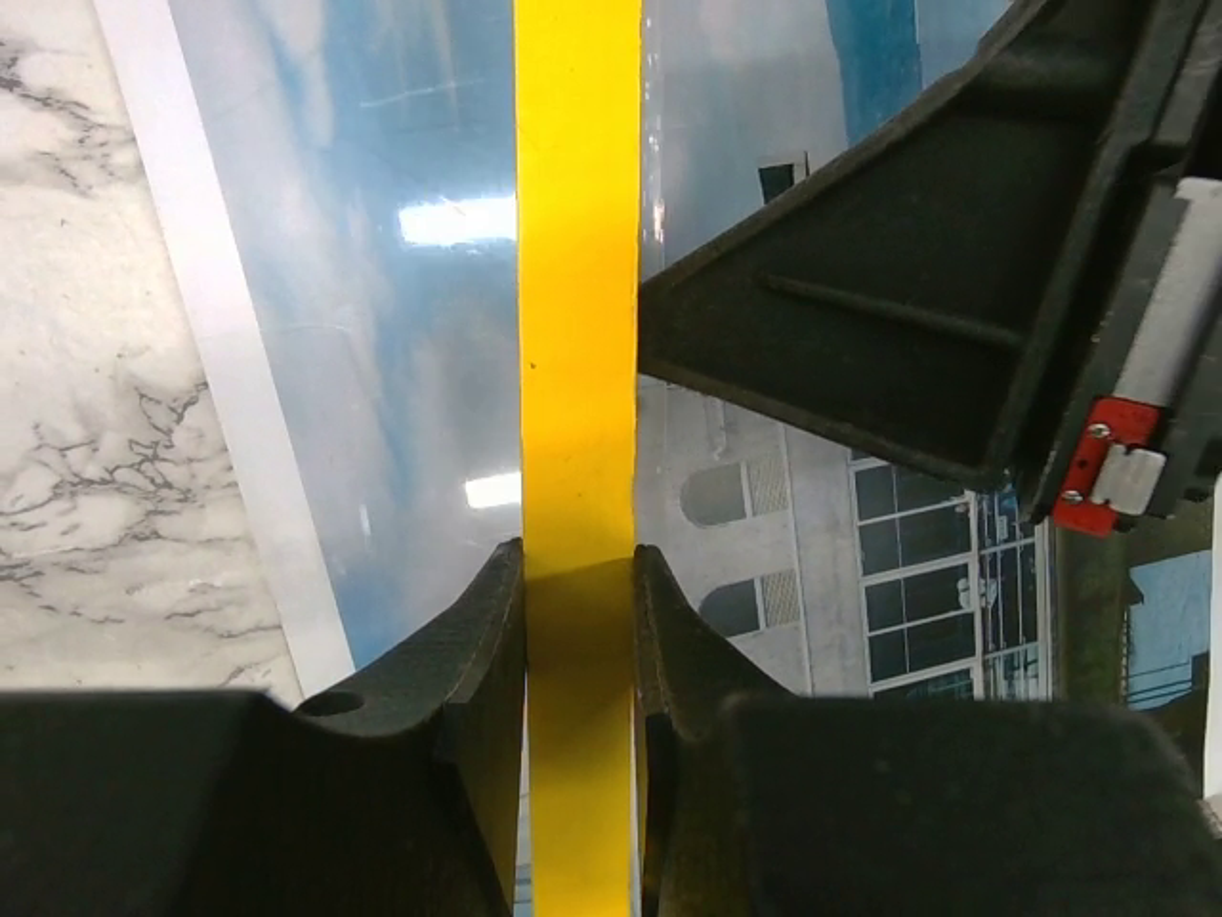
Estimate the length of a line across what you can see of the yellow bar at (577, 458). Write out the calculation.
Physical span ~ 1.9 cm
Edge pixels: (524, 458), (632, 458)
Span in pixels = 632 - 524 = 108 px
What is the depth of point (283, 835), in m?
0.031
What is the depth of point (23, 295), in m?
0.170
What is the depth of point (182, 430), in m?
0.183
